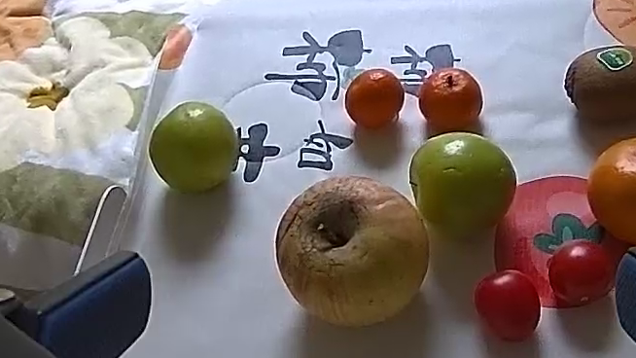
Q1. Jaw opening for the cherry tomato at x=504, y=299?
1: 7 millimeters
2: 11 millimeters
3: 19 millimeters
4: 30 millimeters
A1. 4: 30 millimeters

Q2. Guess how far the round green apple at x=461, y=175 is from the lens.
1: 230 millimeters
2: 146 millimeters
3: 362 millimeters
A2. 3: 362 millimeters

